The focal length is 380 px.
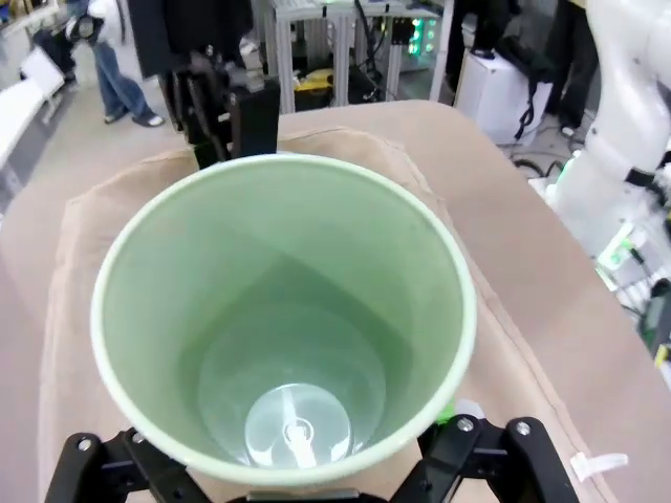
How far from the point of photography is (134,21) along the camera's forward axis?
0.511ft

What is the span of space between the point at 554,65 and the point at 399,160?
1791 mm

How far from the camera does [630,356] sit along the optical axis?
0.24 metres

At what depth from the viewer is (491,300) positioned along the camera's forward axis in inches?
11.01

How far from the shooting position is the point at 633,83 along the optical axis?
1.017 ft

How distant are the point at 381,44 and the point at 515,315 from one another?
183.6 centimetres

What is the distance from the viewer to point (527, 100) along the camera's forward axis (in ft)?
5.51

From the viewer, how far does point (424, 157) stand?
1.292ft

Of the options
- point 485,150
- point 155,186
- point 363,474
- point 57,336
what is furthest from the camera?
point 485,150

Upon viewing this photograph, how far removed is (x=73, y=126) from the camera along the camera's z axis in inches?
86.78

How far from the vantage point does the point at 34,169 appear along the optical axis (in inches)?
74.05

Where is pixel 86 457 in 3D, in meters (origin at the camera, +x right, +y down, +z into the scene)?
(-0.063, 0.052, 0.075)

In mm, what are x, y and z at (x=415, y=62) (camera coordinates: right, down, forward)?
(665, -1497, 2566)

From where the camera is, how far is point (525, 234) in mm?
325

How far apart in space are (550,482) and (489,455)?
0.02 metres

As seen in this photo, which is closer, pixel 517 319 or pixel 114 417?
pixel 114 417

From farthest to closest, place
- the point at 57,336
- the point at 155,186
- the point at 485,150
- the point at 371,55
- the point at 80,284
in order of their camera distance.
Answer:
1. the point at 371,55
2. the point at 485,150
3. the point at 155,186
4. the point at 80,284
5. the point at 57,336

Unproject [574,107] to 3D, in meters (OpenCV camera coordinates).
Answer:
(1.658, -1.028, 2.042)

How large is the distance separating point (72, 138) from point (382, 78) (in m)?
2.04

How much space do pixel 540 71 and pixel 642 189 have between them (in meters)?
1.51

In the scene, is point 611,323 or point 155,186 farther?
point 155,186

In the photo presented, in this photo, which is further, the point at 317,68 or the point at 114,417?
the point at 317,68

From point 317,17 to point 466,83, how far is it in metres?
0.85
